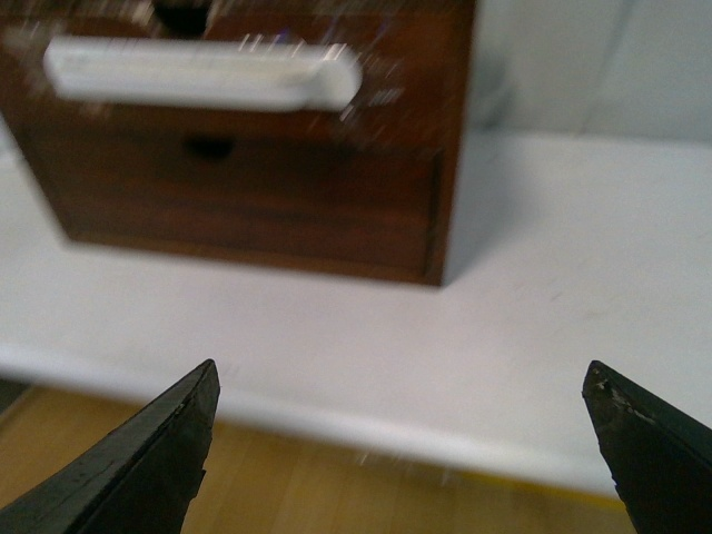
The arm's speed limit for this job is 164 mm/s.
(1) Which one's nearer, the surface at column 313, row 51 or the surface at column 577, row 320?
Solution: The surface at column 313, row 51.
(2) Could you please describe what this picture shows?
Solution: A blurry view shows a dark brown wooden box-like piece with a long white object at its front, on a white surface above a brownish floor, with two black gripper fingers at the bottom edges.
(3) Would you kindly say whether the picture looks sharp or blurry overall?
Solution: Mostly blurry
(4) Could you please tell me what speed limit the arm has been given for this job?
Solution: 164 mm/s
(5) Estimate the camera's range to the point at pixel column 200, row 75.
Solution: ~24.4 cm.
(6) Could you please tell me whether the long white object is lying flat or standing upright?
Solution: Lying flat, horizontally
